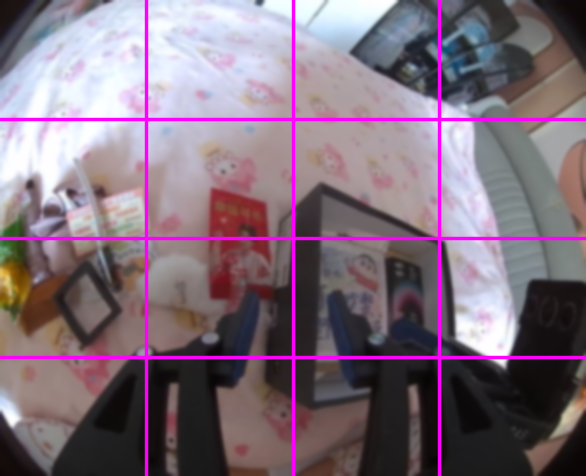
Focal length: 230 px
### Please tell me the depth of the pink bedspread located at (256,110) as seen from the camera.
0.361 m

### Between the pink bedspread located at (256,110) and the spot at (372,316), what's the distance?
0.398 m

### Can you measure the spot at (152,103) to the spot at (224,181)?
0.194 m

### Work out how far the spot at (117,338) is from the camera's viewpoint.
0.173 m

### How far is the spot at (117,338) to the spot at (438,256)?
0.514 m

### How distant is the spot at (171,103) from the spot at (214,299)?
0.311 m

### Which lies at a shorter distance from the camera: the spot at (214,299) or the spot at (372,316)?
the spot at (214,299)

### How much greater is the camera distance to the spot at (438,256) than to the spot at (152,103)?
0.104 m

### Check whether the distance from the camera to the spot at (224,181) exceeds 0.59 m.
no

